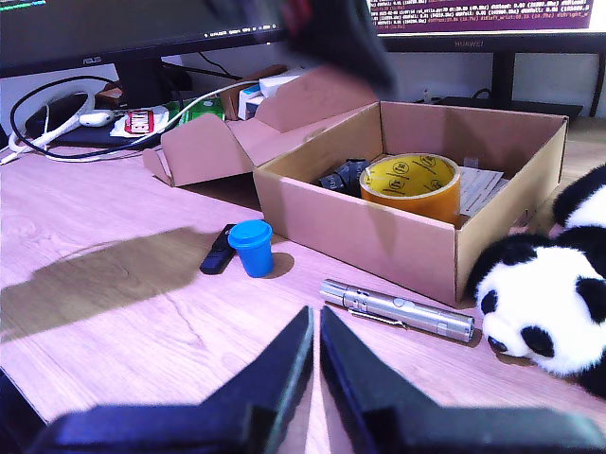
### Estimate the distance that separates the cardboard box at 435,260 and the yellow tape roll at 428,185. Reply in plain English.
I'd say 0.140 m.

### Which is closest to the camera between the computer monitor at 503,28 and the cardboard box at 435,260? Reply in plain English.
The cardboard box sits closer.

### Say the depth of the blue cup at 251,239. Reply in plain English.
Approximately 0.353 m.

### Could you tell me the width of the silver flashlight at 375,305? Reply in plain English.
About 0.020 m, judging by the image.

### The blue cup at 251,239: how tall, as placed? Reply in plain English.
It's 0.042 m tall.

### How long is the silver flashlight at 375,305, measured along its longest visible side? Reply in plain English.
0.111 m end to end.

